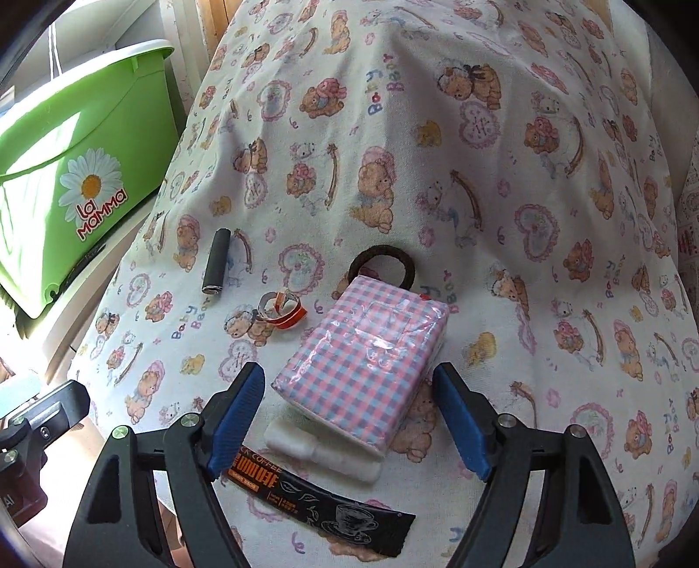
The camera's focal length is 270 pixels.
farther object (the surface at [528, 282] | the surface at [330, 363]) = The surface at [528, 282]
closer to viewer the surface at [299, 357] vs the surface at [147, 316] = The surface at [299, 357]
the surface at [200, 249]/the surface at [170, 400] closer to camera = The surface at [170, 400]
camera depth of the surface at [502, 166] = 0.126 metres
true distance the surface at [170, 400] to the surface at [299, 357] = 0.097 metres
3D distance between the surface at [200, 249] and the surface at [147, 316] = 0.075 metres
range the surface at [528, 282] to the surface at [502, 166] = 0.073 metres
